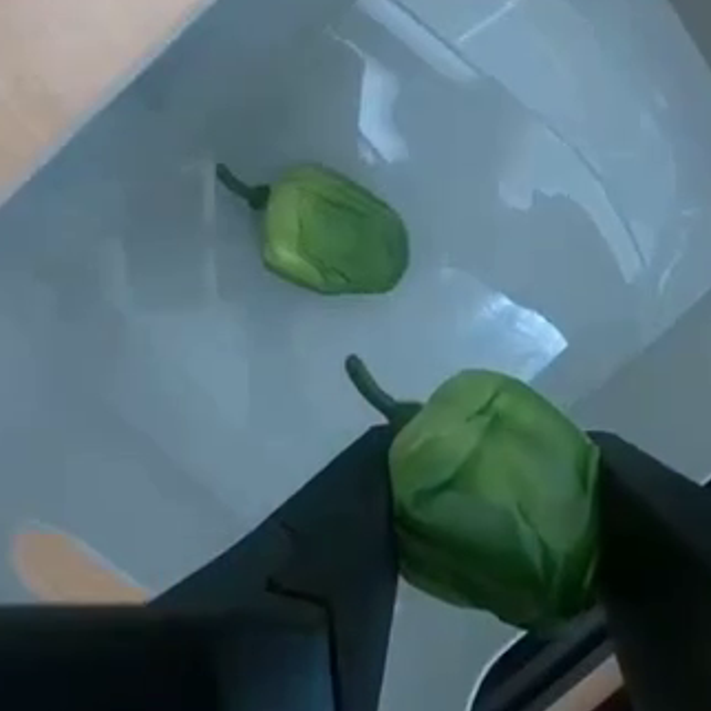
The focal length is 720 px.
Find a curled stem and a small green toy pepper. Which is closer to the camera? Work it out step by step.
Curled stem: at (243, 188), depth: about 17.8 cm
Small green toy pepper: at (493, 493), depth: about 8.4 cm
Comparison: 8.4 < 17.8
Closer: small green toy pepper
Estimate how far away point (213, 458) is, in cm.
19.7
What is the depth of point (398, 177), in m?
0.184
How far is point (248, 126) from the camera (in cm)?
17.4
